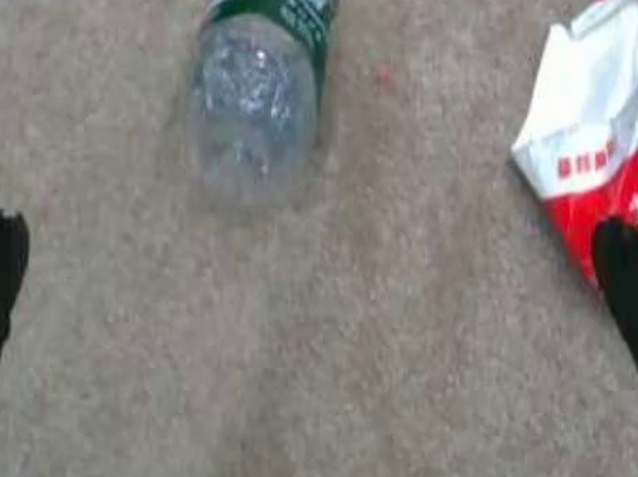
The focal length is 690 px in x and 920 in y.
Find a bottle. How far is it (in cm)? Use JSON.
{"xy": [269, 46], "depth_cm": 27.4}
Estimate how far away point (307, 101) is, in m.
0.283
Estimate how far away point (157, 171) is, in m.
0.328
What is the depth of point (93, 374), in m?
0.288
